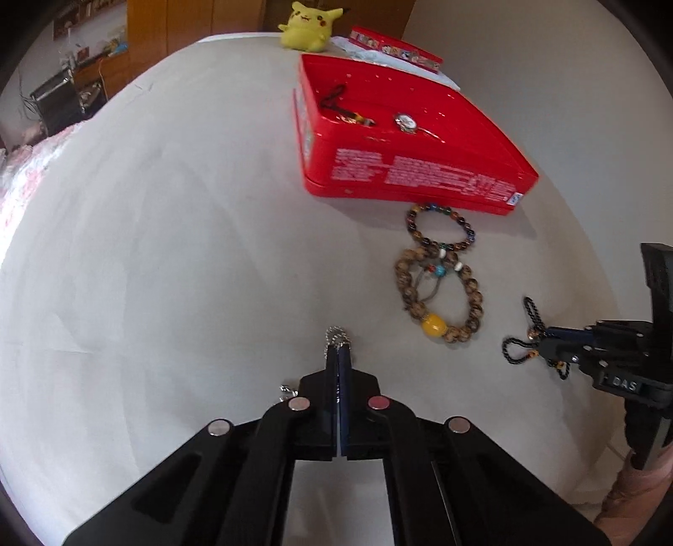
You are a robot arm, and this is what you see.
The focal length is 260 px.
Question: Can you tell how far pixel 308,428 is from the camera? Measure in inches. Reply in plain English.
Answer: Pixel 308,428 lies at roughly 3 inches from the camera.

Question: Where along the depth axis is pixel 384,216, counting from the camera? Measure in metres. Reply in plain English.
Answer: The camera sees pixel 384,216 at a depth of 0.20 metres.

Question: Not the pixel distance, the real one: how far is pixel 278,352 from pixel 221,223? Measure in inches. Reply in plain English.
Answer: Measured point to point, pixel 278,352 and pixel 221,223 are 4 inches apart.

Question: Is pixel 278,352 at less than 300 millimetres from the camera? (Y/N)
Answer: Y.

